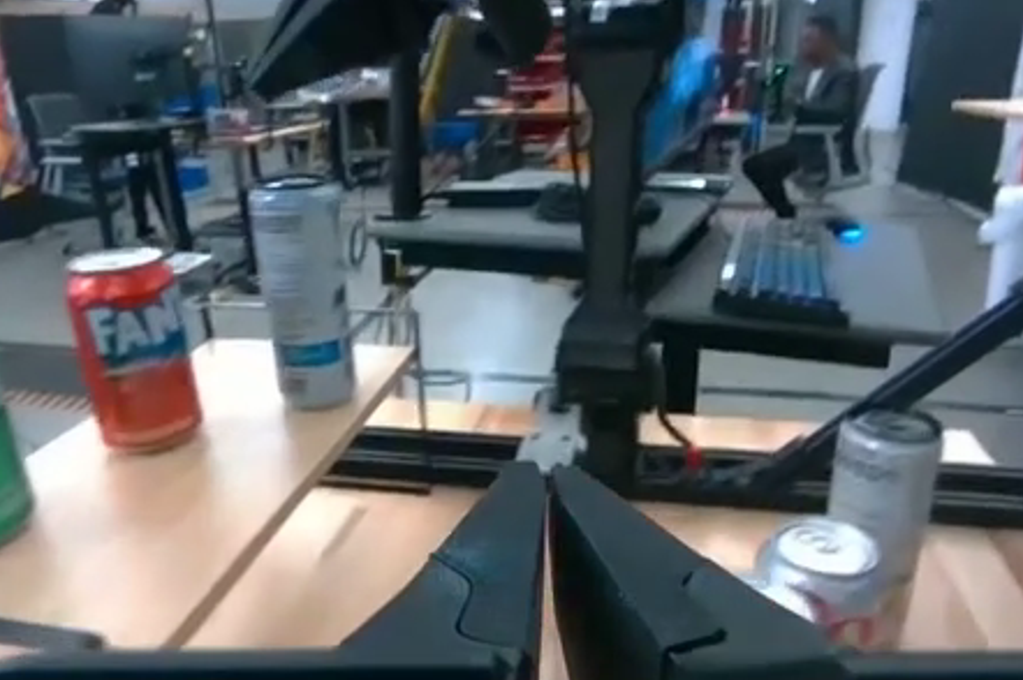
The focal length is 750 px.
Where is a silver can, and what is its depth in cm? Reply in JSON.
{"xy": [302, 290], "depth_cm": 50.1}
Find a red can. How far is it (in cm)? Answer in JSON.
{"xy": [135, 352], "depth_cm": 45.5}
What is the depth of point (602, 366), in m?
0.624
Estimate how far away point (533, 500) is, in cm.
9.0
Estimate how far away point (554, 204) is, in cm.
112.2
